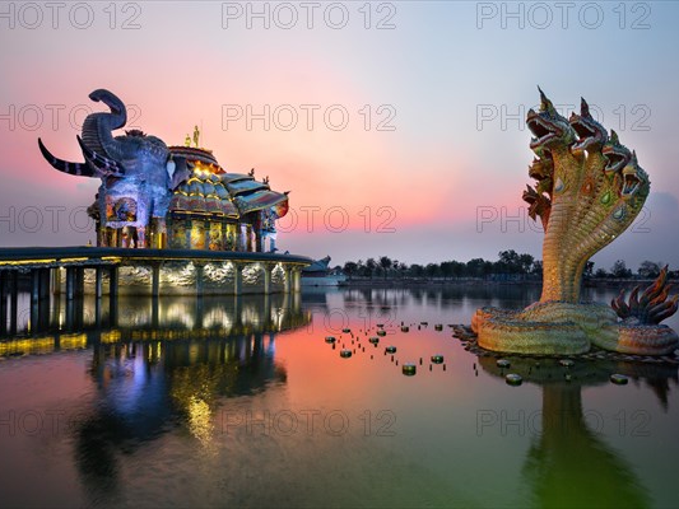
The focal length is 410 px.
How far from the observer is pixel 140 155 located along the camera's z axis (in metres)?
38.4

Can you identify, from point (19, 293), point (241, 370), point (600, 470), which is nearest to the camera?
point (600, 470)

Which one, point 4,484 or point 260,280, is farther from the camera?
point 260,280

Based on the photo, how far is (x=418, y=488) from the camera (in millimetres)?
6325

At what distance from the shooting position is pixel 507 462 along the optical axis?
7202 mm

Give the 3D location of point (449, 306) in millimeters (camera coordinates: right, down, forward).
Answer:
(10741, 5084, 40319)

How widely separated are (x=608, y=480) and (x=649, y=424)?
3548mm

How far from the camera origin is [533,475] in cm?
675

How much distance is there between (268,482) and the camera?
6.37m

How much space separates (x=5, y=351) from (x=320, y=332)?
12.9 meters

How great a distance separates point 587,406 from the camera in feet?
33.3

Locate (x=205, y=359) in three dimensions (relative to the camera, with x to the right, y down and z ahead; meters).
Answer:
(-4.74, 3.74, 14.73)

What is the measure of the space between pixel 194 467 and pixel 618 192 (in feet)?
56.9

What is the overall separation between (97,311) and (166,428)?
22458mm

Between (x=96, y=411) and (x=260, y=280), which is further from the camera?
(x=260, y=280)

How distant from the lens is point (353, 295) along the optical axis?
55.5 m

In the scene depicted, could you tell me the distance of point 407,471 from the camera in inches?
270

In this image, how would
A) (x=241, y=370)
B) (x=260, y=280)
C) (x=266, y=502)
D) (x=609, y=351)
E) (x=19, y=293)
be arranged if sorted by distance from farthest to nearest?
(x=19, y=293) → (x=260, y=280) → (x=609, y=351) → (x=241, y=370) → (x=266, y=502)

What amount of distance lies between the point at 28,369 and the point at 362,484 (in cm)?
1222

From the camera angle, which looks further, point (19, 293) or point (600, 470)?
point (19, 293)

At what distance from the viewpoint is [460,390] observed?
11706 millimetres

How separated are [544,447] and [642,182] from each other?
12.6m

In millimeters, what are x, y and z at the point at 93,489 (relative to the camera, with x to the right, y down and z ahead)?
(-3619, 3465, 6146)
